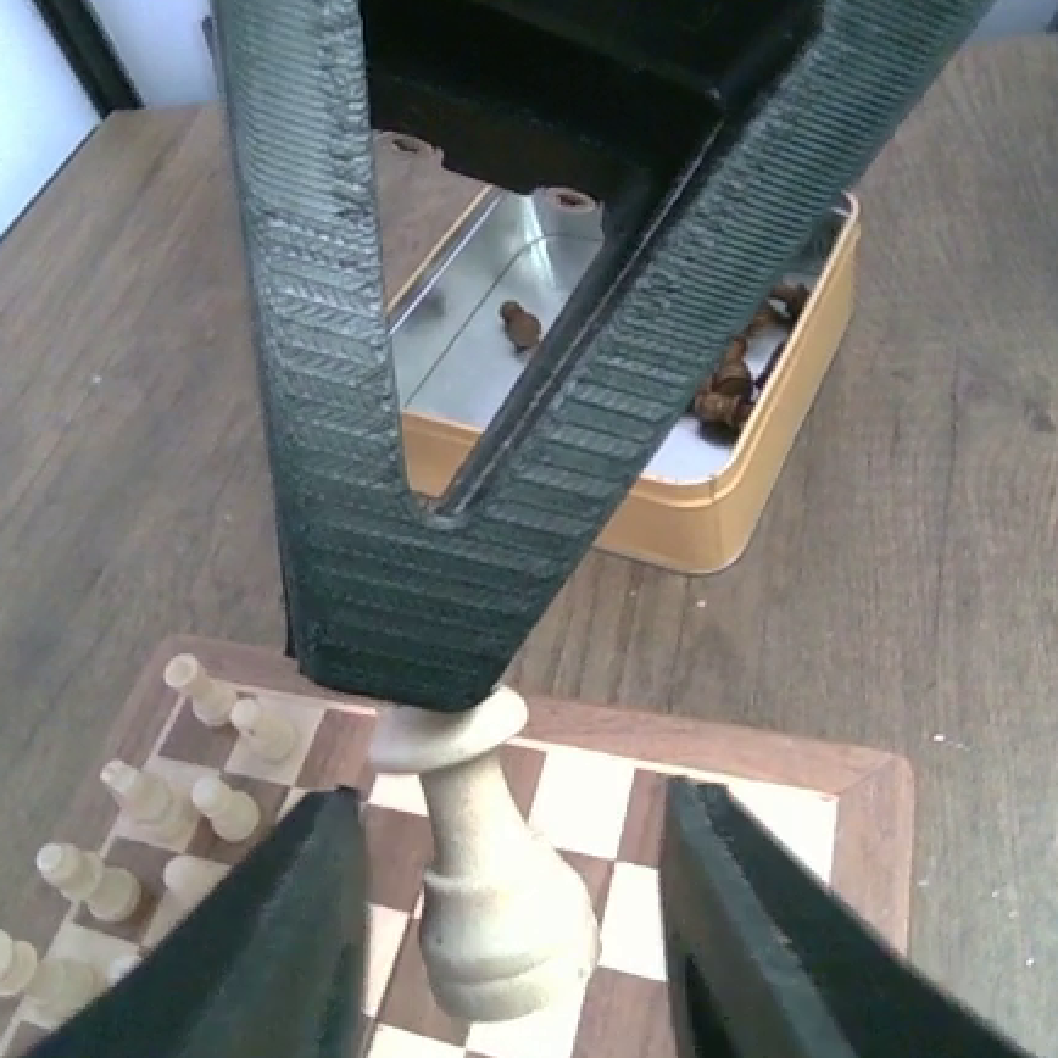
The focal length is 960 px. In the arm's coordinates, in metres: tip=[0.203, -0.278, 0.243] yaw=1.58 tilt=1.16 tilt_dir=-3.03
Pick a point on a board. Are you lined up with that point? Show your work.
Board: pixel (588, 769)
Going straight down, the gripper lands at: (515, 846)
Offset right in the picture ≈ -0.024 m, ignoring height (the point only appears right of the landing spot because of the viewpoint)
Offset up in the picture ≈ 0.103 m
Picture right, in the arm's axes = (cos(yaw), sin(yaw)) = (cos(1.58), sin(1.58)) = (-0.009, 1.000)
Picture up, in the arm's axes = (-sin(yaw), cos(yaw)) = (-1.000, -0.009)
Move = offset right × picture right + offset up × picture up = -0.024 × (-0.009, 1.000) + 0.103 × (-1.000, -0.009) = (-0.103, -0.025) m
New position = tip + move = (0.203, -0.278) + (-0.103, -0.025) = (0.100, -0.303) m
Distance to move = √((-0.103)² + (-0.025)²) = 0.106 m
Lined up (within 0.02 m)? 0.106 ≥ 0.02, so no
